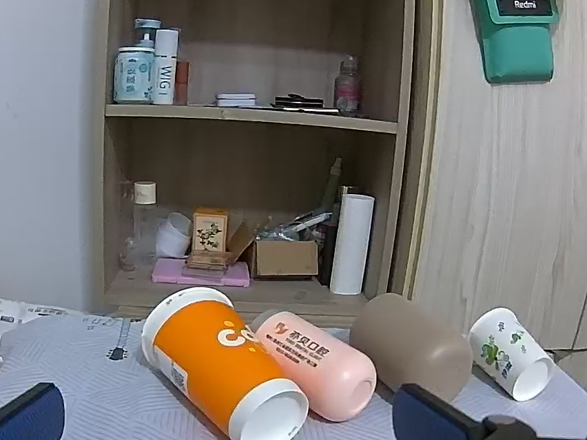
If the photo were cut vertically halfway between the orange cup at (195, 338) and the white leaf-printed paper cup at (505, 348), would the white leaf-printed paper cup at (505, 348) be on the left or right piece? Right.
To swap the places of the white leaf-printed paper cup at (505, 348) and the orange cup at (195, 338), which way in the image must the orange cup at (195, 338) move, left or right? Right.
